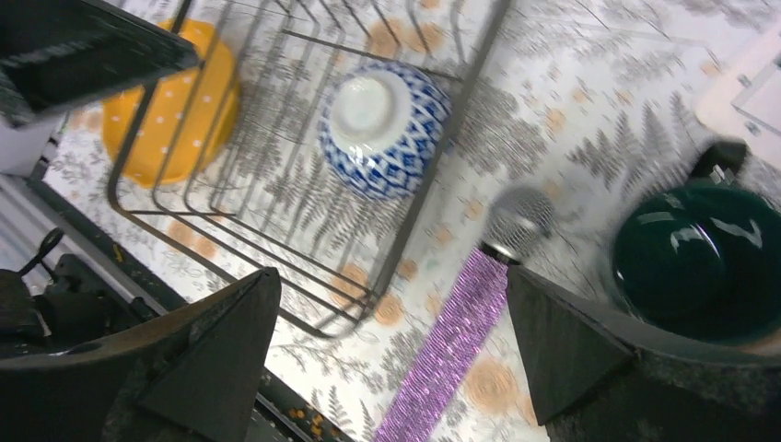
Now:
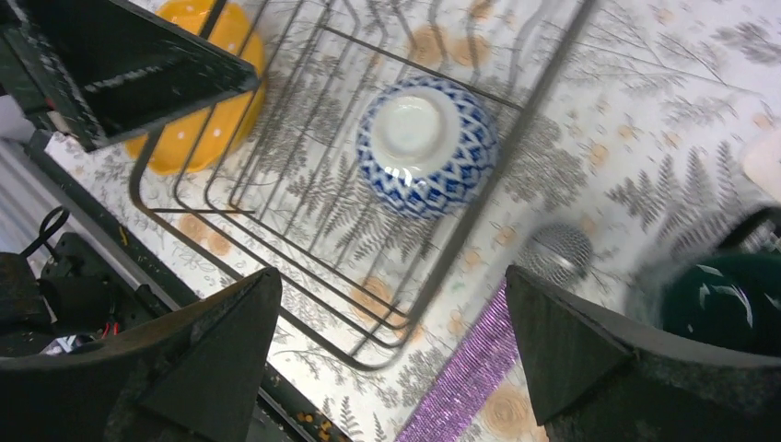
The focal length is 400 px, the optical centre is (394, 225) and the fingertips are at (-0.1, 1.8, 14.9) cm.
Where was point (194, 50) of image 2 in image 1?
[124, 26]
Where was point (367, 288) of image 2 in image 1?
[345, 275]
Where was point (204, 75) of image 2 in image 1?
[139, 53]
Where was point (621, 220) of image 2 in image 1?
[583, 181]
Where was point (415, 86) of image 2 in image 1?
[368, 70]
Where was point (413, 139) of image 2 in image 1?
[366, 118]
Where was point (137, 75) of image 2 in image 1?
[63, 50]
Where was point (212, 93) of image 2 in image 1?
[148, 71]
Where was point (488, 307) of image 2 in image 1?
[459, 278]
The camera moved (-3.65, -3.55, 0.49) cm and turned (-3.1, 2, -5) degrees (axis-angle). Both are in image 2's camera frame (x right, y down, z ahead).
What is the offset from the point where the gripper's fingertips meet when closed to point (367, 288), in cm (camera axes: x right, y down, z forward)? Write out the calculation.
Same point in image 1: (345, 275)
Lens distortion: small
Corrected for the turn = (345, 275) rotated by (3.1, -2, 5) degrees = (328, 248)
Disparity in y = 248 − 288 = -40 px
Pixels from centre = 248 − 225 = 23 px
Depth = (focal length × move down − pixels from centre × move ahead) ÷ disparity = (400 × (-3.55) − 23 × 0.49) ÷ (-40) = (-1420 − 11.27) ÷ (-40) = -1431.27 ÷ (-40) = 35.8 cm
Right of the camera = (x − centre x) × depth ÷ focal length = (367 − 394) × 35.8 ÷ 400 = -2.4 cm
Down from the camera = (y − centre y) × depth ÷ focal length = (288 − 225) × 35.8 ÷ 400 = 5.6 cm
Offset = (right, down, depth) − fingertips = (-2.4, 5.6, 35.8) − (-0.1, 1.8, 14.9) = (-2.3, 3.8, 20.9) cm
Between the fingers? no
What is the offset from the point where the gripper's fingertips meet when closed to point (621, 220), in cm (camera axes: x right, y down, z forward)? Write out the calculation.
Same point in image 1: (583, 181)
Lens distortion: small
Corrected for the turn = (583, 181) rotated by (3.1, -2, 5) degrees = (571, 176)
Disparity in x = 571 − 621 = -50 px
Pixels from centre = 571 − 394 = 177 px
Depth = (focal length × move right − pixels from centre × move ahead) ÷ disparity = (400 × (-3.65) − 177 × 0.49) ÷ (-50) = (-1460 − 86.73) ÷ (-50) = -1546.73 ÷ (-50) = 30.9 cm
Right of the camera ≈ 17.7 cm
Down from the camera ≈ -0.4 cm
Offset = (right, down, depth) − fingertips = (17.7, -0.4, 30.9) − (-0.1, 1.8, 14.9) = (17.8, -2.2, 16.0) cm
Between the fingers? no
